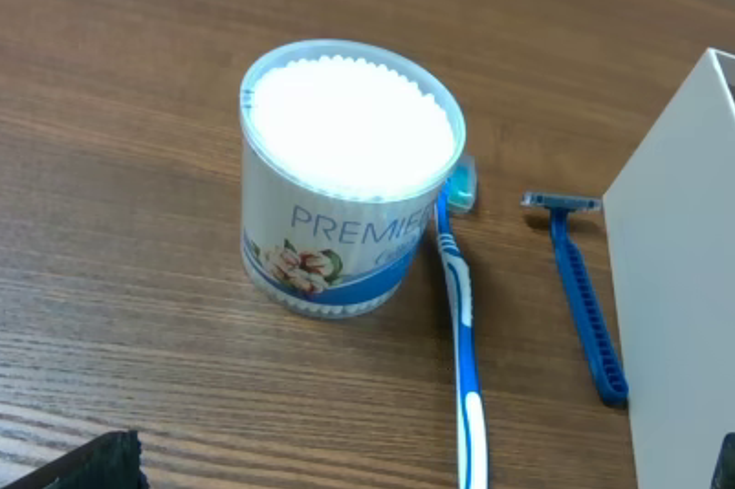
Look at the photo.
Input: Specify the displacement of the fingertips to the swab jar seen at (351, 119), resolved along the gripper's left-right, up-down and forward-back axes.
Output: Left: 1.1 inches, up: 0.9 inches and forward: 5.5 inches.
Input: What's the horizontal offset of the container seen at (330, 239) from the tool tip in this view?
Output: Left: 1.4 inches.
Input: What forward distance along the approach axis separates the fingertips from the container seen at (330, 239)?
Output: ~4.6 inches.
